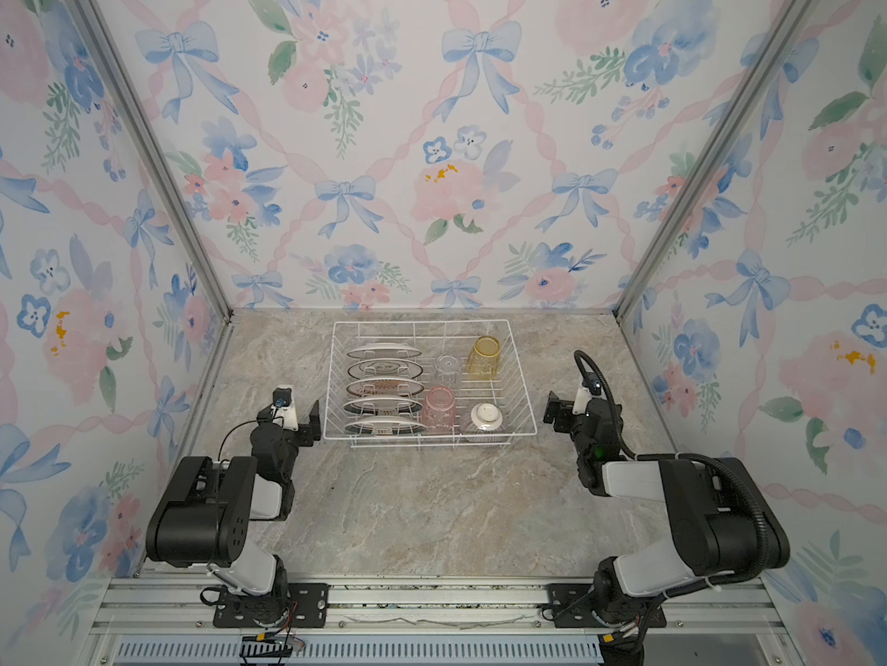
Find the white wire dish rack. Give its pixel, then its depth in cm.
(437, 384), 99.1 cm
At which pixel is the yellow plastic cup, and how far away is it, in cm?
(482, 364), 100.5 cm
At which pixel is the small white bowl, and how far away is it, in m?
(485, 417), 0.922 m
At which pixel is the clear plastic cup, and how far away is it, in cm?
(447, 366), 96.6 cm
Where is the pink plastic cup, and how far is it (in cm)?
(438, 412), 90.0 cm
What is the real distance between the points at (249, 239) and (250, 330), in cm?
26.0
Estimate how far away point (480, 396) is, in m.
1.05
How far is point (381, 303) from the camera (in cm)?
125.1
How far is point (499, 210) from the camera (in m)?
1.02
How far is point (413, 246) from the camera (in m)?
1.10
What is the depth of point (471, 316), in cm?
122.7
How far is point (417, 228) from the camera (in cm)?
105.6
